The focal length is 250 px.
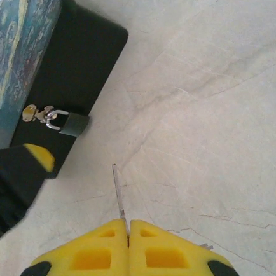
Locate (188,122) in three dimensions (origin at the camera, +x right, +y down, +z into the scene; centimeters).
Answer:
(4.4, -1.4, 22.0)

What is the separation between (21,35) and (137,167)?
0.202 metres

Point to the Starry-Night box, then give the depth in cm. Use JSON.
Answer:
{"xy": [82, 56], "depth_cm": 26.3}

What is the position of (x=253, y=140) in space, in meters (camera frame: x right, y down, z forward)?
(0.082, 0.002, 0.183)

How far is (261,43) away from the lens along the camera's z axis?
0.601 feet

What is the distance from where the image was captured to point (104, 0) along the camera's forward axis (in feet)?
1.029

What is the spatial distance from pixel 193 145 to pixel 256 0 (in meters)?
0.118

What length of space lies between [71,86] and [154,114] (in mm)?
103

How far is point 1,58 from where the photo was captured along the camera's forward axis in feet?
1.074

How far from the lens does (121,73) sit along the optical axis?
28.3 cm

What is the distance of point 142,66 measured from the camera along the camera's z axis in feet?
0.859

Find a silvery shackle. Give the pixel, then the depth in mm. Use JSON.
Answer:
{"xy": [53, 118], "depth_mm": 284}

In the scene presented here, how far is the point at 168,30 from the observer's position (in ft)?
0.793

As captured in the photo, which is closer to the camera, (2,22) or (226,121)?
(226,121)

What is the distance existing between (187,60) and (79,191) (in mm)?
209

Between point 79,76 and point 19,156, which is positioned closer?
point 19,156

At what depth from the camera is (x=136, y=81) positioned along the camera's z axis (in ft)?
0.874

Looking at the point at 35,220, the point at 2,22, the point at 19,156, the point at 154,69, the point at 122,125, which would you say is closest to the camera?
the point at 19,156

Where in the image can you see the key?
[119,196]

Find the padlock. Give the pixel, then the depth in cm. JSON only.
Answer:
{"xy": [75, 124], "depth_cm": 30.5}

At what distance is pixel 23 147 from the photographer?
0.230 m
